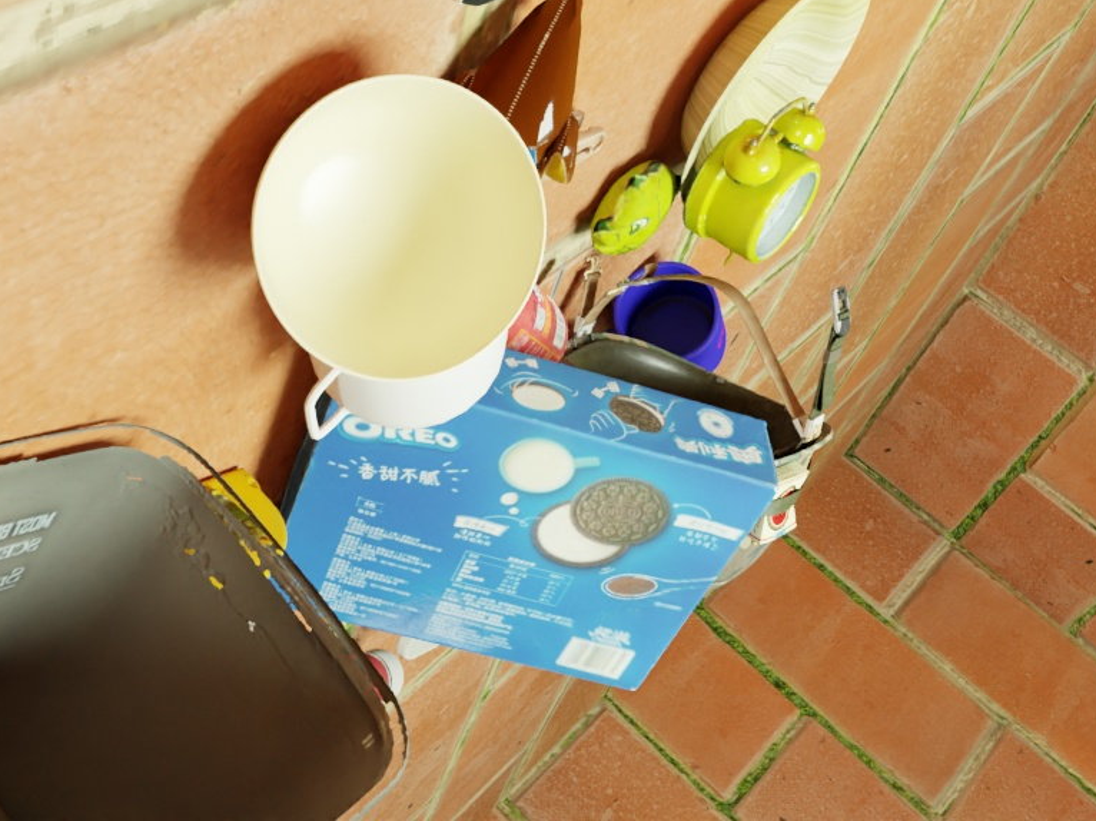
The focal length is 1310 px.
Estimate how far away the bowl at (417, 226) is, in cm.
53.4
